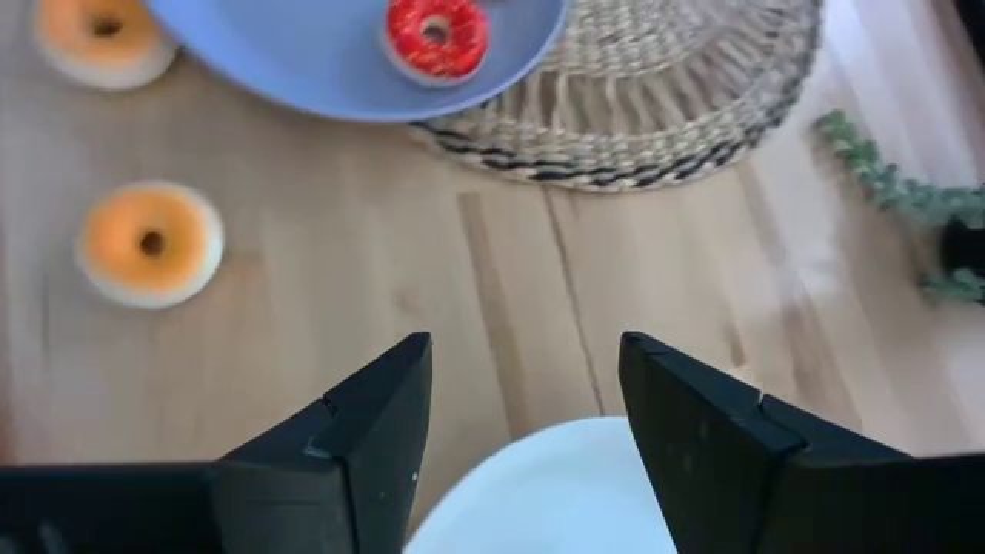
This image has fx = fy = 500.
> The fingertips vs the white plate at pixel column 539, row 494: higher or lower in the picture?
higher
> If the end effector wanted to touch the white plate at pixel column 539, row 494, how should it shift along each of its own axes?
right: 1.0 cm, then down: 10.6 cm, then forward: 6.9 cm
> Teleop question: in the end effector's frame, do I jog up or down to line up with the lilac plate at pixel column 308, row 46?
up
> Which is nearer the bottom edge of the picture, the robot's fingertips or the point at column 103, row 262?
the robot's fingertips
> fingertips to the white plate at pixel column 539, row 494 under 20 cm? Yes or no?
yes
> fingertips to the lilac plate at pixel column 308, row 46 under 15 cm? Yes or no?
no
